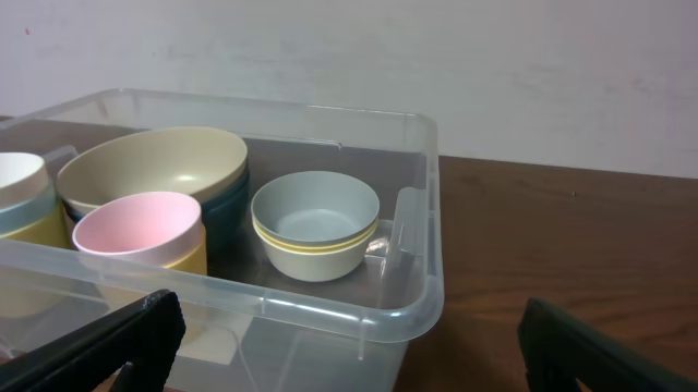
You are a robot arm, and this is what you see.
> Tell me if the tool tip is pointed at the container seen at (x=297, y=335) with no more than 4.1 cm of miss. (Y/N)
N
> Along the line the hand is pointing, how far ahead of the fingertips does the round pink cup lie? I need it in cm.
15.1 cm
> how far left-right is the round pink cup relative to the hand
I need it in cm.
left by 14.8 cm
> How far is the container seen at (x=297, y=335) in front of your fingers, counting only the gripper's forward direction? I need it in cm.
4.8 cm
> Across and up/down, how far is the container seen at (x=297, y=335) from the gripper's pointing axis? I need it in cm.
left by 2.2 cm; down by 5.5 cm
